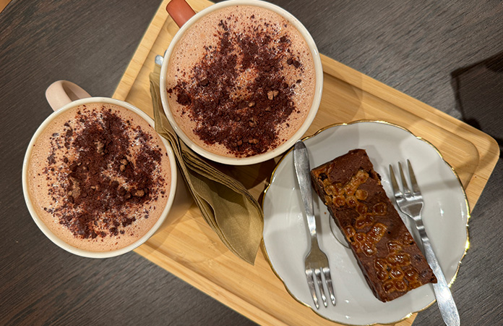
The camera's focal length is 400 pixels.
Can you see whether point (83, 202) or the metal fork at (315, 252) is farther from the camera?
metal fork at (315, 252)
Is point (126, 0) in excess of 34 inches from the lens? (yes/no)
no
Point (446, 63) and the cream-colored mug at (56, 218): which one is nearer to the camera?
cream-colored mug at (56, 218)
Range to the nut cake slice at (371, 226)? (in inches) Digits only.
13.1
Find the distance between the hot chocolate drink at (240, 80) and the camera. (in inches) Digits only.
11.5
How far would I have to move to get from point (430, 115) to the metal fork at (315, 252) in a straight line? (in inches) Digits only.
6.3
